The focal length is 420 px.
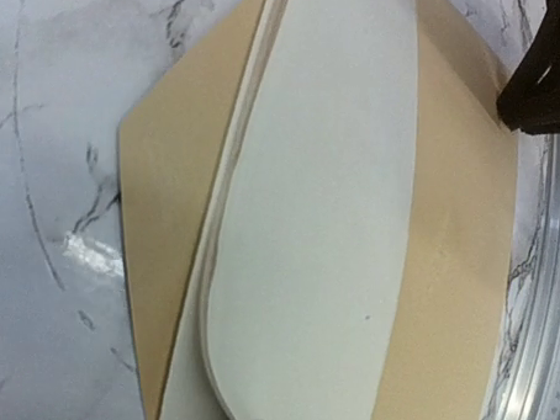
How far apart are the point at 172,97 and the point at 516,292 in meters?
0.18

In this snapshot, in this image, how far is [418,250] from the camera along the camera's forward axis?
0.13 m

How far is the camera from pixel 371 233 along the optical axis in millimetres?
118

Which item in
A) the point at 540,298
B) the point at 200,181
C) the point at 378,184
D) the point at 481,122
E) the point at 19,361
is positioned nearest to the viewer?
the point at 19,361

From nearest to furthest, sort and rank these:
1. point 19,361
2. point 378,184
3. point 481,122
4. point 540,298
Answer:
point 19,361 → point 378,184 → point 481,122 → point 540,298

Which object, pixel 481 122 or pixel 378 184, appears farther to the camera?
pixel 481 122

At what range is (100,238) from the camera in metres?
0.08

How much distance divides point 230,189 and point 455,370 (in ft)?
0.38

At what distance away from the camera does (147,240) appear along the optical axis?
0.08 metres

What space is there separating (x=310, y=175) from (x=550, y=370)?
230 mm

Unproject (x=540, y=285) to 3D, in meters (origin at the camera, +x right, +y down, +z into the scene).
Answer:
(0.145, 0.039, 0.198)

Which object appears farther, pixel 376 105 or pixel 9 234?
pixel 376 105

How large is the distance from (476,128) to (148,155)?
134 mm

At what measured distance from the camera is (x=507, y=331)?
0.17m

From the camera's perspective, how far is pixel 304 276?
0.340 ft

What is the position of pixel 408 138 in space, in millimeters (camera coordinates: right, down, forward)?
(42, -23, 131)

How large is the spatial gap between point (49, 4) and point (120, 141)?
0.04m

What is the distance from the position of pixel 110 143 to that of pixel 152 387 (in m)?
0.05

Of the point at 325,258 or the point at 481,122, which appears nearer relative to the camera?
the point at 325,258

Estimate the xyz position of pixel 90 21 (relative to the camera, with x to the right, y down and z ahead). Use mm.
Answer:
(-40, -41, 77)

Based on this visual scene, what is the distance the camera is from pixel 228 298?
0.300 feet

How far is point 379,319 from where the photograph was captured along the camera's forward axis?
119 millimetres

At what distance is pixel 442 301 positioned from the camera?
13.8cm
